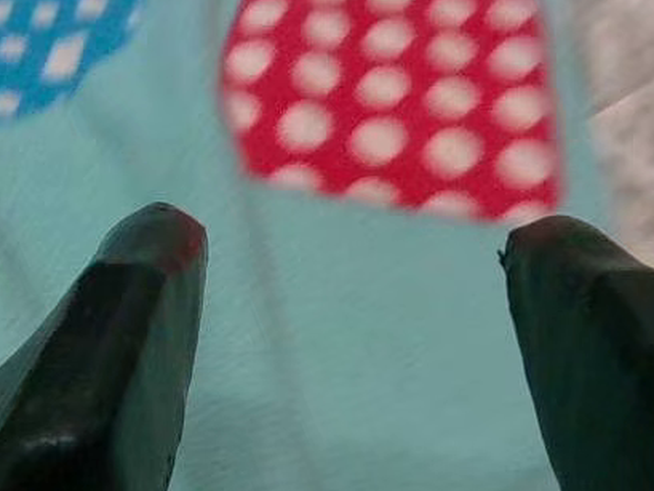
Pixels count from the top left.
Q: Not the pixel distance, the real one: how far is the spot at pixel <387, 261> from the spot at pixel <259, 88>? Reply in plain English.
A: About 8.7 cm, straight-line.
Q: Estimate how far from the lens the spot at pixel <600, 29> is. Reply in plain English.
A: 31.2 cm or so.
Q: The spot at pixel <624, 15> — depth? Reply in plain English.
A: 32.3 cm or so.
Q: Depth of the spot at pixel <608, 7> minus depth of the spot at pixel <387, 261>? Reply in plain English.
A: Around 11.5 cm deeper.
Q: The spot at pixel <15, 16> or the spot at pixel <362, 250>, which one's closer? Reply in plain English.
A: The nearer one is the spot at pixel <362, 250>.
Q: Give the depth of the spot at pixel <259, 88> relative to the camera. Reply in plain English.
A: Looks like 24.6 cm.
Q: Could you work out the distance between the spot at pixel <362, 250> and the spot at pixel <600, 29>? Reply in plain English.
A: Estimated: 18.9 cm.
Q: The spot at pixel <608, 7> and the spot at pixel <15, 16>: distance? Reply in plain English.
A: The distance is about 27.5 cm.
